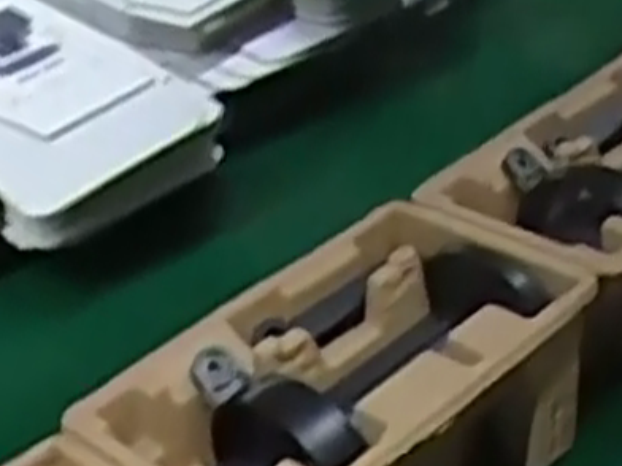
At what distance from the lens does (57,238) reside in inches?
33.61

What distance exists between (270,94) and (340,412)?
1.757 feet

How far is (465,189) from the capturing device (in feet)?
2.145

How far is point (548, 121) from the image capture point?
708mm

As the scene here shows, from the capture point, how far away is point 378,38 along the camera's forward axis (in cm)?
106.7

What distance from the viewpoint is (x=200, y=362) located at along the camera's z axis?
0.579 m

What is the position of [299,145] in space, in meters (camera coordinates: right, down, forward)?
(-0.011, -0.085, 1.168)

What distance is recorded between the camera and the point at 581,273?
0.573 m

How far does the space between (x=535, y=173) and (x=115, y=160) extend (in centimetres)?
33.6

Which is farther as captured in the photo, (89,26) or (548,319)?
(89,26)

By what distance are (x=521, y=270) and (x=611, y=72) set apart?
19.7cm

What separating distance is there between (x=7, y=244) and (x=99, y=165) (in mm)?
88

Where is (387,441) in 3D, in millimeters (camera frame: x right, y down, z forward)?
(32, 87, 505)

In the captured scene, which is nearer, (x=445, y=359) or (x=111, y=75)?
(x=445, y=359)

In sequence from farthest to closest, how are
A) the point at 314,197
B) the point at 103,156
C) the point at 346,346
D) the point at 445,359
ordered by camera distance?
the point at 314,197 → the point at 103,156 → the point at 346,346 → the point at 445,359

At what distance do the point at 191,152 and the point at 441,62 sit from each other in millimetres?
371

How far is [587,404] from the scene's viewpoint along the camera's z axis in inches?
24.99

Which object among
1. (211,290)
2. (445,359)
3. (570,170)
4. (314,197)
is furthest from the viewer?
(314,197)

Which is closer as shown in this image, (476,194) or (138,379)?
(138,379)

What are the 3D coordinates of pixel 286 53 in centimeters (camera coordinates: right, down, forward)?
(-1.9, -14.6, 98.5)

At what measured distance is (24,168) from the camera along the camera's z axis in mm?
849

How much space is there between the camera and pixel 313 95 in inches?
42.90

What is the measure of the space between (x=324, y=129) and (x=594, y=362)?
0.579 m
